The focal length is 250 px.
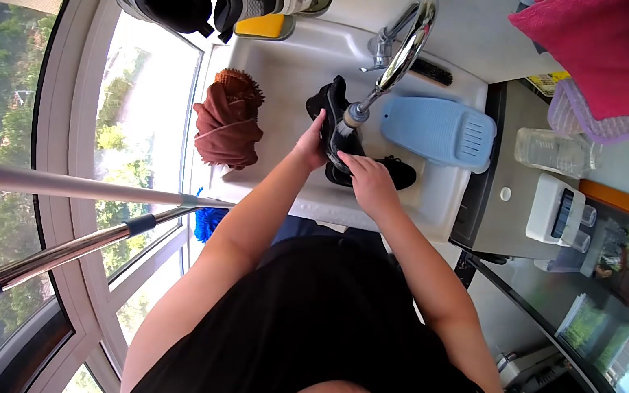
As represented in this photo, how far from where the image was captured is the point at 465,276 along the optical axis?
1.564m

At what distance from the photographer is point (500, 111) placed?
538mm

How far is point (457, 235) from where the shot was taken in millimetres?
691

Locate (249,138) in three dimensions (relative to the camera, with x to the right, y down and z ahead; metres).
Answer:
(-0.158, -0.142, 0.586)

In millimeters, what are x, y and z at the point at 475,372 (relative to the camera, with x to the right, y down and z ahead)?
(201, 216, 203)

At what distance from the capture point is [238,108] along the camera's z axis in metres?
0.545

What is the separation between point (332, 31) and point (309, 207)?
1.463 feet

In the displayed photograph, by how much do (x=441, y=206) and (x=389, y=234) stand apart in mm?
282

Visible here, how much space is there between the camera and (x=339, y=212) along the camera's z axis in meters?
0.630

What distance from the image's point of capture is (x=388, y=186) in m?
0.472

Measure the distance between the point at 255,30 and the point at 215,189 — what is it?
0.403m

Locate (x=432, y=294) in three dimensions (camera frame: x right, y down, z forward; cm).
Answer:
(20.4, 16.8, 37.5)

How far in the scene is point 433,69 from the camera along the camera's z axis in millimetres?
516

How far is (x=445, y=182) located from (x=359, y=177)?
345 millimetres

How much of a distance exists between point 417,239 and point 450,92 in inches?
16.92

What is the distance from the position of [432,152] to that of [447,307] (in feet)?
1.413

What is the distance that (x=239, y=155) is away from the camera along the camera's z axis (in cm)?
57.4

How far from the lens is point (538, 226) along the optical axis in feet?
1.863
